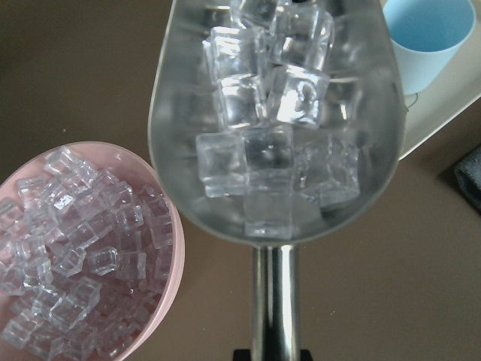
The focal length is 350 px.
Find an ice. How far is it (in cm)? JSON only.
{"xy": [221, 154], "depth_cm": 13.4}
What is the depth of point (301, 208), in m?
0.121
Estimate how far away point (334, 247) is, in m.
0.335
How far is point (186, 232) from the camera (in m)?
0.369
